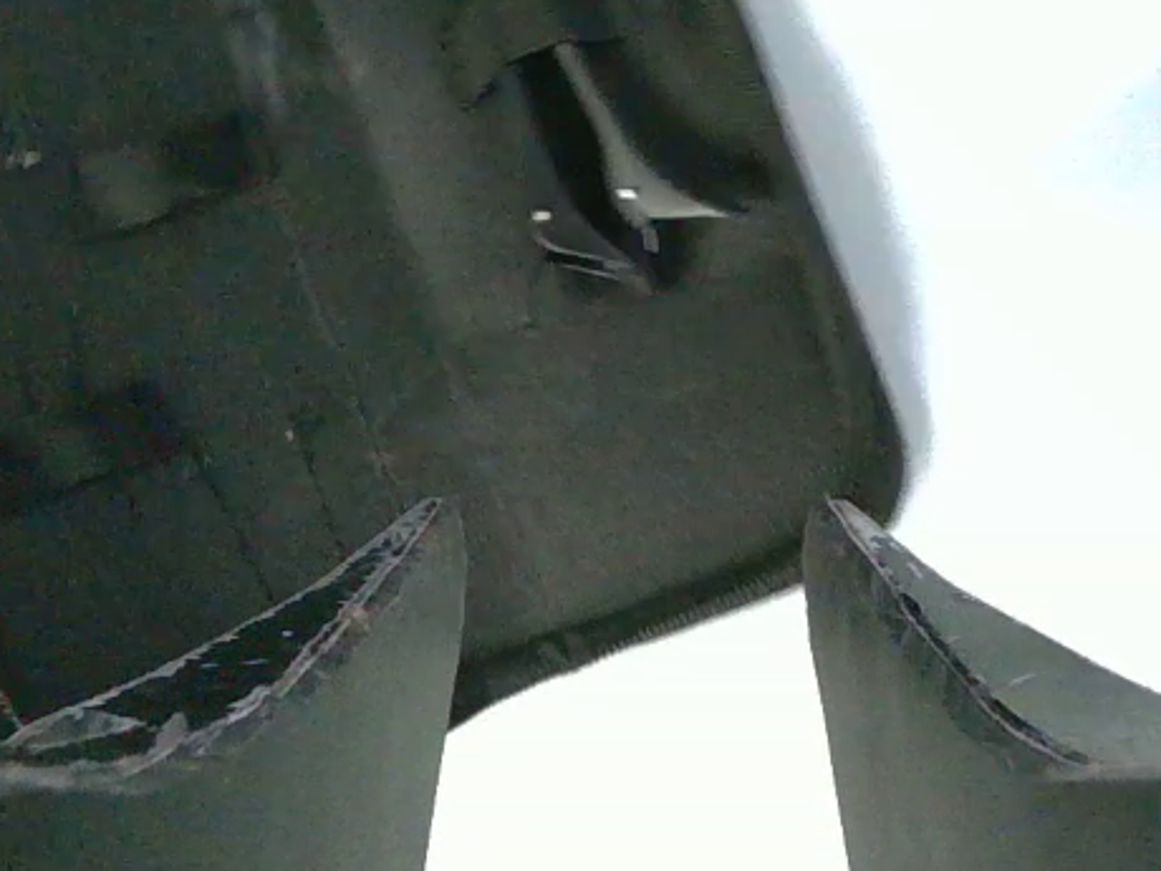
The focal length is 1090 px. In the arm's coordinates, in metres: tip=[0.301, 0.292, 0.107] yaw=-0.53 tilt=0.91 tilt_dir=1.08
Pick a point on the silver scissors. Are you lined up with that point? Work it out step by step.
Silver scissors: pixel (619, 165)
Going straight down, the gripper lands at: (652, 485)
Offset right in the picture ≈ -0.007 m
Offset up in the picture ≈ 0.067 m
Picture right, in the arm's axes = (cos(yaw), sin(yaw)) = (cos(-0.53), sin(-0.53)) = (0.863, -0.506)
Picture up, in the arm's axes = (-sin(yaw), cos(yaw)) = (0.506, 0.863)
Move = offset right × picture right + offset up × picture up = -0.007 × (0.863, -0.506) + 0.067 × (0.506, 0.863) = (0.028, 0.061) m
New position = tip + move = (0.301, 0.292) + (0.028, 0.061) = (0.329, 0.353) m
Distance to move = √(0.028² + 0.061²) = 0.067 m
Lined up (within 0.02 m)? 0.067 ≥ 0.02, so no
